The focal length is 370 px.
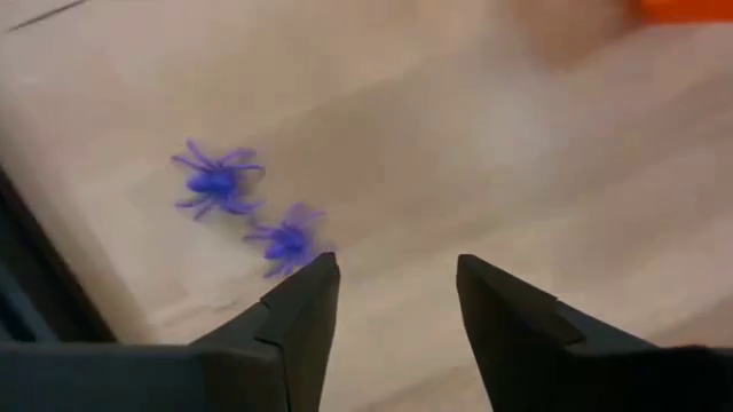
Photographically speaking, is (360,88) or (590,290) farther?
(590,290)

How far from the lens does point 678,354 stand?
0.131 feet

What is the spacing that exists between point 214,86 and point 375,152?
0.197 ft

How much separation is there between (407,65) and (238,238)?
8.8 centimetres

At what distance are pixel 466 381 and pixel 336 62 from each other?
144 mm

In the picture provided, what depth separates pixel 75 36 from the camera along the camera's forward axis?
11.9cm

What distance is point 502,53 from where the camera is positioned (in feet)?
0.44

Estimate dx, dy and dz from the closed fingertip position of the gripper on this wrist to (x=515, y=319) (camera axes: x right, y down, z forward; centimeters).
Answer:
(1.9, 0.3, -3.7)

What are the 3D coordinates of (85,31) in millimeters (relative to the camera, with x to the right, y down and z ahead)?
(-92, -57, 119)

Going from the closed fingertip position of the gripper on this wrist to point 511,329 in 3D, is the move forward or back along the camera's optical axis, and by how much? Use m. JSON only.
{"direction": "back", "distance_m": 0.035}

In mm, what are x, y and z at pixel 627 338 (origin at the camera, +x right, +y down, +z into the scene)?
(43, 21, 61)

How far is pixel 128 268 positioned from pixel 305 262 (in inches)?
2.60

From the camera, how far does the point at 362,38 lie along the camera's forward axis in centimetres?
12.7

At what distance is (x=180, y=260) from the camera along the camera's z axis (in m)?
0.14

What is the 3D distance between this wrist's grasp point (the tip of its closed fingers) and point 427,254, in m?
0.04

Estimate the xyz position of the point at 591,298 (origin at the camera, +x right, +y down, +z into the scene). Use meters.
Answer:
(0.097, 0.039, 0.161)

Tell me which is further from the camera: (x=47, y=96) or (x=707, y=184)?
(x=707, y=184)

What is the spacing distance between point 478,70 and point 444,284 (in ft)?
0.27

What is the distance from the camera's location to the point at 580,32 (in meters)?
0.13

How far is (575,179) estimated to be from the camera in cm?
14.7

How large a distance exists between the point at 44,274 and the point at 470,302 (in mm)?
145

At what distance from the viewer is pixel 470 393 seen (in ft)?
0.55

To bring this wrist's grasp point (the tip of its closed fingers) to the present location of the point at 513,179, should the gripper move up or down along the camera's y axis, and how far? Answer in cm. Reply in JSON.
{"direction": "up", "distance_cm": 3.1}

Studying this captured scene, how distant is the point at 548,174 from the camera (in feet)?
0.48

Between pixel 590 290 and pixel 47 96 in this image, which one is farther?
pixel 590 290
